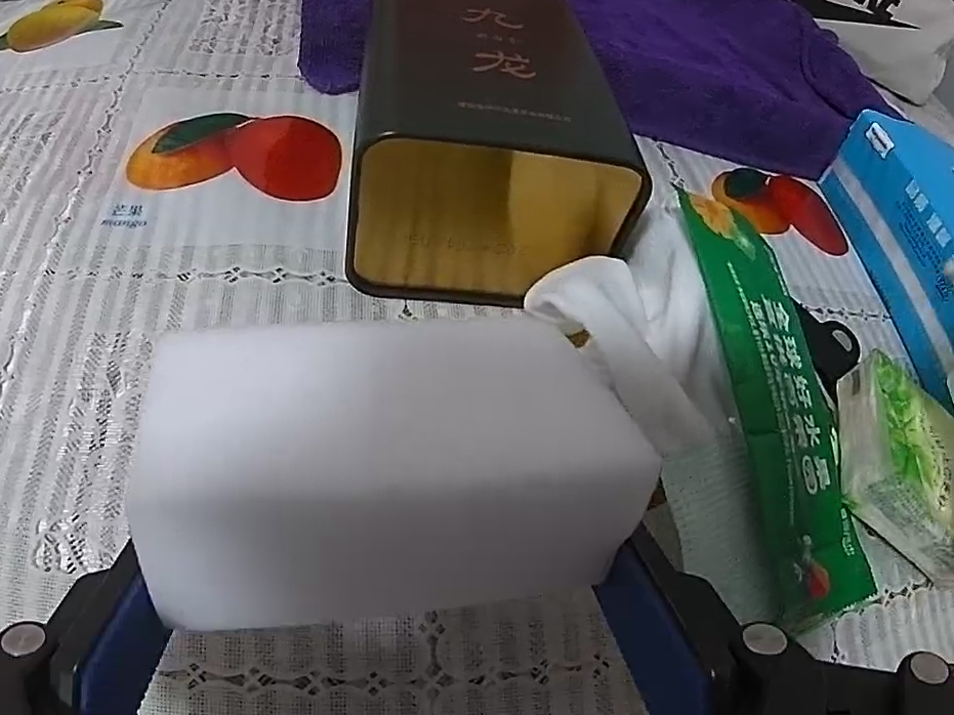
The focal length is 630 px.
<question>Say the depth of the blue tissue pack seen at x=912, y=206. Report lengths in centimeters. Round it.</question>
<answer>20</answer>
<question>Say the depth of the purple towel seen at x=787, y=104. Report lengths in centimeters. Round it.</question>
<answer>24</answer>
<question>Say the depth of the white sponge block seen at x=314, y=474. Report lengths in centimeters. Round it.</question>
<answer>8</answer>
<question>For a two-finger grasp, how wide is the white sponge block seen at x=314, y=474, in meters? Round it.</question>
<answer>0.05</answer>
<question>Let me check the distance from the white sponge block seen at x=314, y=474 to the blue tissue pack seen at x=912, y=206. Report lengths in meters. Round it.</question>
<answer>0.28</answer>
